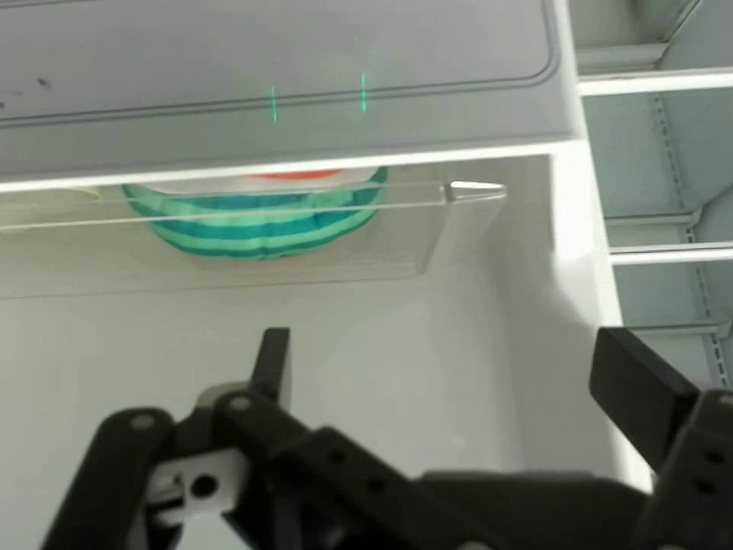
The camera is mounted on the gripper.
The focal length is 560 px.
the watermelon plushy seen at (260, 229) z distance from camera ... 10.5 in
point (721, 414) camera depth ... 4.6 in
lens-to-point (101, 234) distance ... 12.9 in
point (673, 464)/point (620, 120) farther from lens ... point (620, 120)
